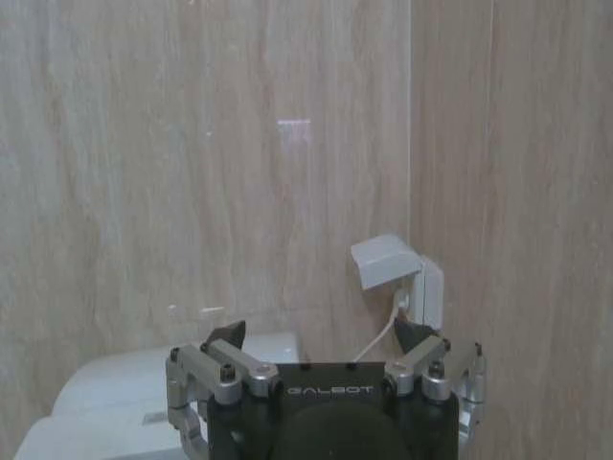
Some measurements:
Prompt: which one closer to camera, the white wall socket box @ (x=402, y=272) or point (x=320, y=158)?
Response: white wall socket box @ (x=402, y=272)

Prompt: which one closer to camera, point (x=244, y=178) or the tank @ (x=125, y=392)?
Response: tank @ (x=125, y=392)

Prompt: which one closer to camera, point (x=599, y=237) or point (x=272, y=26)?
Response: point (x=599, y=237)

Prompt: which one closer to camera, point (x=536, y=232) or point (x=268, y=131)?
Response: point (x=536, y=232)

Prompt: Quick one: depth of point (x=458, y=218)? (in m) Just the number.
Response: 0.508

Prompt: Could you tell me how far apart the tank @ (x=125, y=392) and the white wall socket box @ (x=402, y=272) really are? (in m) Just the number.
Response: 0.492

